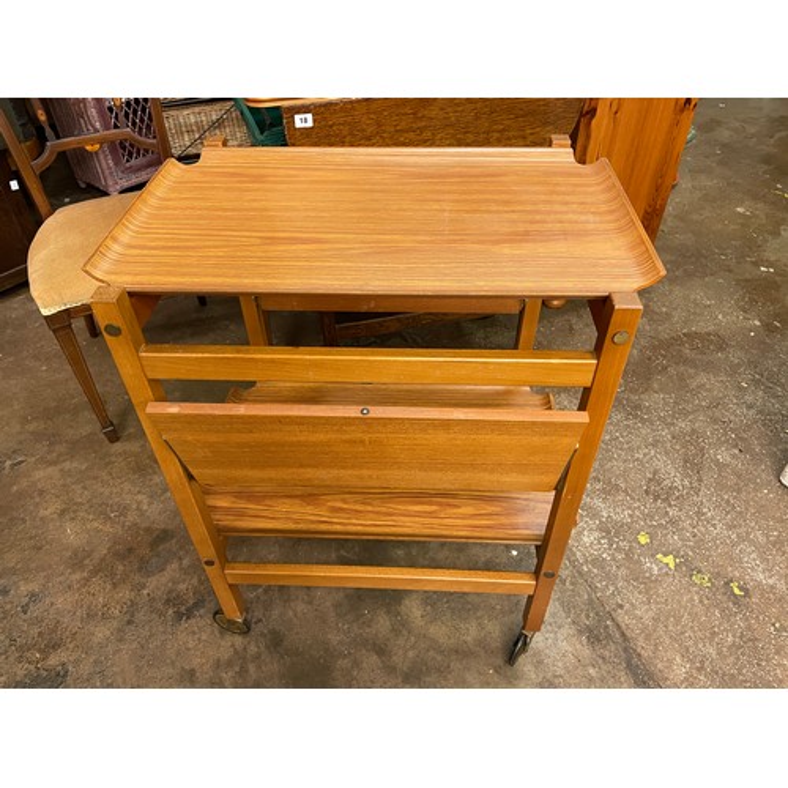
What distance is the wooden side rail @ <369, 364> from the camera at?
Around 0.837 m
